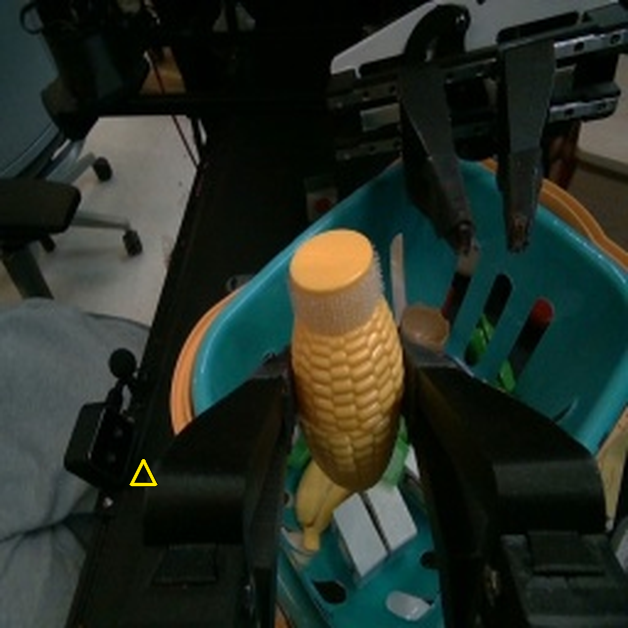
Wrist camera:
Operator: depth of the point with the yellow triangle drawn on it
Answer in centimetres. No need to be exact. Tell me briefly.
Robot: Somewhere near 34 cm.
